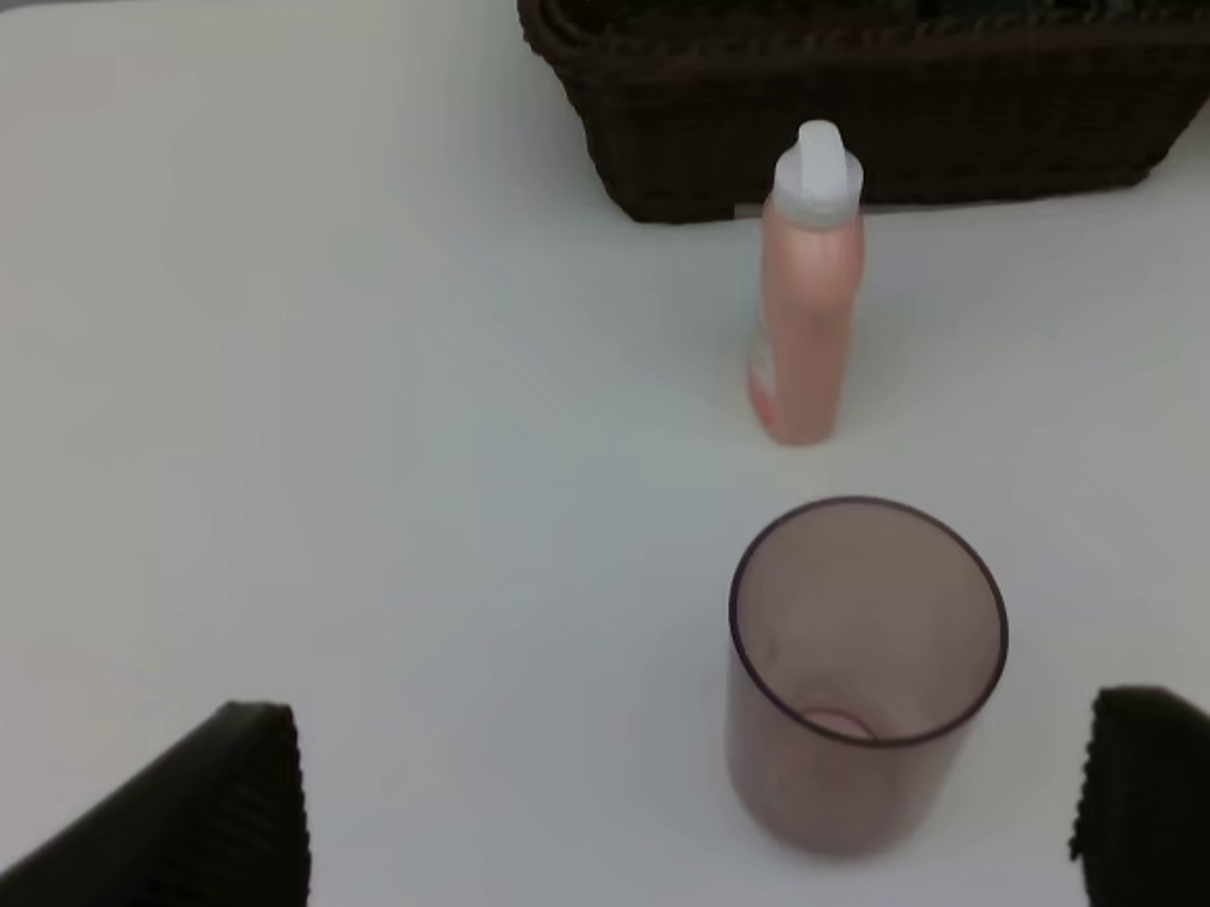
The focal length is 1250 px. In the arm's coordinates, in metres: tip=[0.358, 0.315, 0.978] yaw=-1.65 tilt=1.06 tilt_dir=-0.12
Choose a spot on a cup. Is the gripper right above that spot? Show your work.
Cup: at (868, 627)
Spot straight below the gripper: below the image
Offset right in the image ≈ 0.076 m
Offset up in the image ≈ 0.126 m
Image right, in the arm's axes = (cos(yaw), sin(yaw)) = (cos(-1.65), sin(-1.65)) = (-0.079, -0.997)
Image up, in the arm's axes = (-sin(yaw), cos(yaw)) = (0.997, -0.079)
Move = offset right × image right + offset up × image up = 0.076 × (-0.079, -0.997) + 0.126 × (0.997, -0.079) = (0.120, -0.086) m
New position = tip + move = (0.358, 0.315) + (0.120, -0.086) = (0.478, 0.229) m
Length of the move = √(0.120² + (-0.086)²) = 0.148 m
Lined up (within 0.02 m)? 0.148 ≥ 0.02, so no
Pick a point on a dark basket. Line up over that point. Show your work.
Dark basket: at (694, 59)
Spot straight below the gripper: below the image
Offset right in the image ≈ 0.024 m
Offset up in the image ≈ 0.320 m
Image right, in the arm's axes = (cos(yaw), sin(yaw)) = (cos(-1.65), sin(-1.65)) = (-0.079, -0.997)
Image up, in the arm's axes = (-sin(yaw), cos(yaw)) = (0.997, -0.079)
Move = offset right × image right + offset up × image up = 0.024 × (-0.079, -0.997) + 0.320 × (0.997, -0.079) = (0.317, -0.049) m
New position = tip + move = (0.358, 0.315) + (0.317, -0.049) = (0.675, 0.266) m
Length of the move = √(0.317² + (-0.049)²) = 0.321 m
Already lined up (within 0.02 m)? 0.321 ≥ 0.02, so no
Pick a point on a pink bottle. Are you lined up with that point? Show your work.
Pink bottle: at (814, 260)
Spot straight below the gripper: below the image
Offset right in the image ≈ 0.062 m
Offset up in the image ≈ 0.235 m
Image right, in the arm's axes = (cos(yaw), sin(yaw)) = (cos(-1.65), sin(-1.65)) = (-0.079, -0.997)
Image up, in the arm's axes = (-sin(yaw), cos(yaw)) = (0.997, -0.079)
Move = offset right × image right + offset up × image up = 0.062 × (-0.079, -0.997) + 0.235 × (0.997, -0.079) = (0.229, -0.080) m
New position = tip + move = (0.358, 0.315) + (0.229, -0.080) = (0.587, 0.235) m
Length of the move = √(0.229² + (-0.080)²) = 0.243 m
Lined up (within 0.02 m)? 0.243 ≥ 0.02, so no
